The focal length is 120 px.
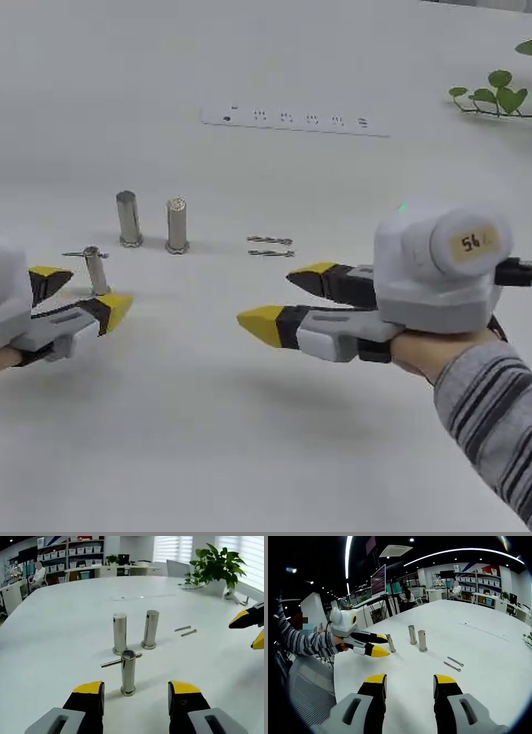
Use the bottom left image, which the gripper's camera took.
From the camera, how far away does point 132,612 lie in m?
0.340

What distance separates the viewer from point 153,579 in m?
0.908

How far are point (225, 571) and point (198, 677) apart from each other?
77.3 centimetres

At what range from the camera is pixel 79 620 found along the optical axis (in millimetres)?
292

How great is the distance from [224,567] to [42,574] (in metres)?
4.150

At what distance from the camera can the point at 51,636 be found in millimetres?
231

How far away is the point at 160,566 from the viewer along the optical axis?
327.5 centimetres

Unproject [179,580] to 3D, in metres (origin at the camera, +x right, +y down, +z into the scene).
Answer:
(0.448, -0.505, 1.020)

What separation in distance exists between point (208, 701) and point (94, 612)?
333 mm

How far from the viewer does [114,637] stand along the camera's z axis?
18.8 cm

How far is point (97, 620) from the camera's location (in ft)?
0.971

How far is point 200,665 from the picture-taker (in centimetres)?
18.1

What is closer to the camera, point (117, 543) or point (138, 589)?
point (138, 589)

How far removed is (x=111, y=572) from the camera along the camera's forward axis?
2518mm

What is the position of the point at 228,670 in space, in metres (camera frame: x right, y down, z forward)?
(0.170, 0.066, 0.163)

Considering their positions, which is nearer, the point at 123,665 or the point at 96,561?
the point at 123,665

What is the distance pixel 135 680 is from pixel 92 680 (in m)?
0.059

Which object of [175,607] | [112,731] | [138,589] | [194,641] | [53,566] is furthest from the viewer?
[53,566]

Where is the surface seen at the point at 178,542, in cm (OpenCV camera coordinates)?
(129.1, -254.0, 254.6)

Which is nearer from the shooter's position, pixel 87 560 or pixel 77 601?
pixel 77 601

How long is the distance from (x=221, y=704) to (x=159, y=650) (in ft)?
0.453

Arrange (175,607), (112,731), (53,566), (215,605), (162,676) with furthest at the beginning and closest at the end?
(53,566) → (215,605) → (175,607) → (162,676) → (112,731)

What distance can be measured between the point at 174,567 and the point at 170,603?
1.085 m
